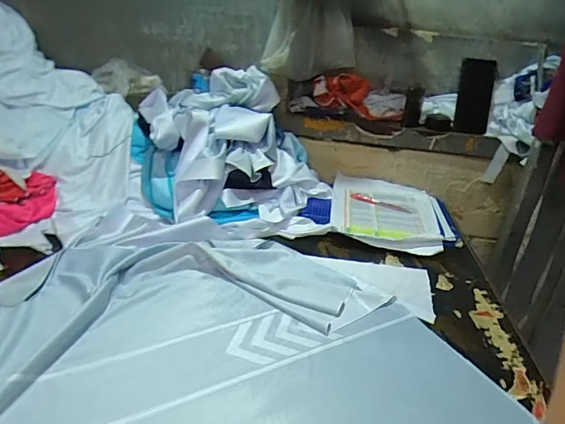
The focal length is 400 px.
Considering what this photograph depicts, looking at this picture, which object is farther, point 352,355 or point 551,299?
point 551,299

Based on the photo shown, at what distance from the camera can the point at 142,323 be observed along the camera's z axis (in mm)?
545

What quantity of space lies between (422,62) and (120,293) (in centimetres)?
78.7

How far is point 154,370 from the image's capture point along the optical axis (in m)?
0.474

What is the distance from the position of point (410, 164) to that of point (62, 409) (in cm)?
81.2

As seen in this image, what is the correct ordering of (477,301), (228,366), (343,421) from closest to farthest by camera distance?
1. (343,421)
2. (228,366)
3. (477,301)

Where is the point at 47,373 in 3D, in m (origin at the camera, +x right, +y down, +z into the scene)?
(-0.256, 0.177, 0.458)

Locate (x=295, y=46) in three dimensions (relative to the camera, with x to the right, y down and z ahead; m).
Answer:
(0.029, -0.356, 0.863)

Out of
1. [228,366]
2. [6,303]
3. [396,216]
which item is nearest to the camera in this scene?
[228,366]

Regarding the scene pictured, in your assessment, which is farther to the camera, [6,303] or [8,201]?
[8,201]

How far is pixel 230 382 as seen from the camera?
0.463 meters

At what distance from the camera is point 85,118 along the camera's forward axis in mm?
861

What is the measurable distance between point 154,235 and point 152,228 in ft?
0.078

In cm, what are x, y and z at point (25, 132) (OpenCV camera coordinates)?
(-47.7, -14.7, 78.0)

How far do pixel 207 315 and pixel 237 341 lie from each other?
67mm

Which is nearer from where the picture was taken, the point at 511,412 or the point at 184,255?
the point at 511,412

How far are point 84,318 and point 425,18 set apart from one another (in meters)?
0.853

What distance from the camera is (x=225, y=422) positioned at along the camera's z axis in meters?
0.418

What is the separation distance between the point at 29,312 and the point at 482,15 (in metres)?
1.001

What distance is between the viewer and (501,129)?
88.8 centimetres

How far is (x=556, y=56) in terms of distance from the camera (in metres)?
0.829

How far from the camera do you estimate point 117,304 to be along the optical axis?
0.573 m

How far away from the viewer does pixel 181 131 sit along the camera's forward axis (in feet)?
2.525
